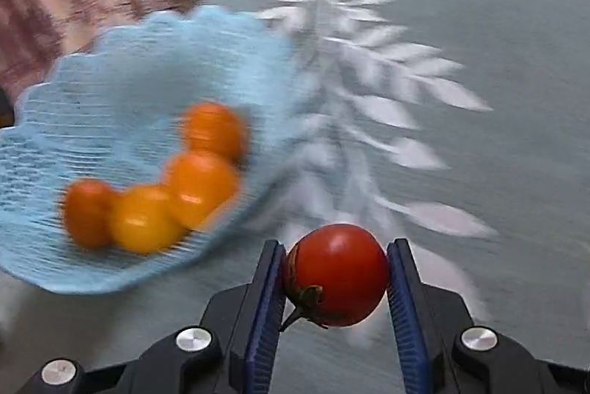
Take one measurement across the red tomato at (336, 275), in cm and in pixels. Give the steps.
Actual span ≈ 2.7 cm
Edges: (336, 224), (336, 326)
Span in the image = 326 - 224 = 102 px
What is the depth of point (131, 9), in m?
1.007
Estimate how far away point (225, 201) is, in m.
0.203
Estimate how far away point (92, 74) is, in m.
0.310
